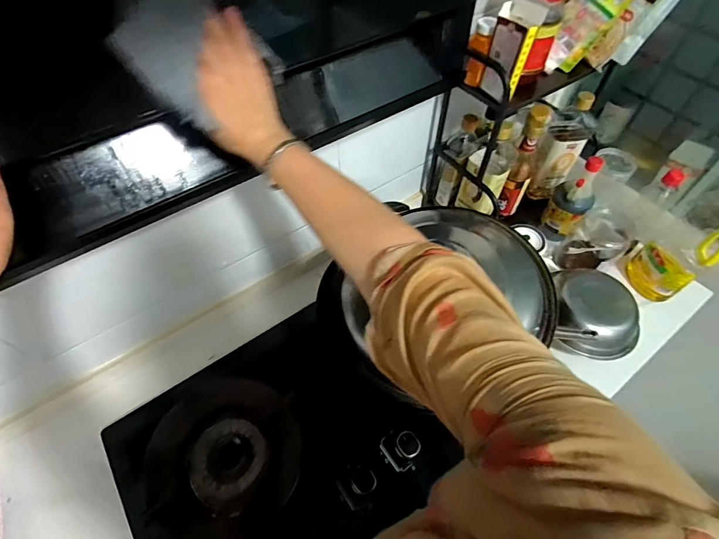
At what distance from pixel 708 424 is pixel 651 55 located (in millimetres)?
942

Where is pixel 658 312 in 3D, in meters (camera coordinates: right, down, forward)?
(0.762, 0.110, 0.978)

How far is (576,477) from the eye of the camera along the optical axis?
0.582 feet

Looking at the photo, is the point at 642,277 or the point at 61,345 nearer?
the point at 61,345

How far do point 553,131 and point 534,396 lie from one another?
82.4 cm

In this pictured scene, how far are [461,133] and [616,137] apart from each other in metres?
0.443

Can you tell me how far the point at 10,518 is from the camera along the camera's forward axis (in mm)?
612

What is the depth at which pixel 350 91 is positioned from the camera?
2.296 feet

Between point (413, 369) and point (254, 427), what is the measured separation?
0.451 meters

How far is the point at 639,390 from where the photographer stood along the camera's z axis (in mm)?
1132

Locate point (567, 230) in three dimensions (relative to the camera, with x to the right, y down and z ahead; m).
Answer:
(0.481, -0.090, 0.886)

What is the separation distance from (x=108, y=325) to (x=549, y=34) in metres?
0.930

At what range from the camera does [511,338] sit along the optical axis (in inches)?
10.27

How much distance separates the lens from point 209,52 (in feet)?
1.196

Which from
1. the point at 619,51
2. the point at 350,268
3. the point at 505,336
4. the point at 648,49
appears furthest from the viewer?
the point at 648,49

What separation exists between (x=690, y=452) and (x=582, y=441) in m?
1.282

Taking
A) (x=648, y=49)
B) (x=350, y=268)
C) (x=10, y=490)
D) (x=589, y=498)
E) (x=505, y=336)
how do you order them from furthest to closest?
1. (x=648, y=49)
2. (x=10, y=490)
3. (x=350, y=268)
4. (x=505, y=336)
5. (x=589, y=498)

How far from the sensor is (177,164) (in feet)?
2.314

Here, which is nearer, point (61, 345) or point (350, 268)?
point (350, 268)

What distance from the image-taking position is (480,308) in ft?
0.966

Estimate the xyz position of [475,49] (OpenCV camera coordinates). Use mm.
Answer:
(196, -370, 645)

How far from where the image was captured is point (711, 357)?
0.946m

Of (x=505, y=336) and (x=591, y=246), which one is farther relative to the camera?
(x=591, y=246)
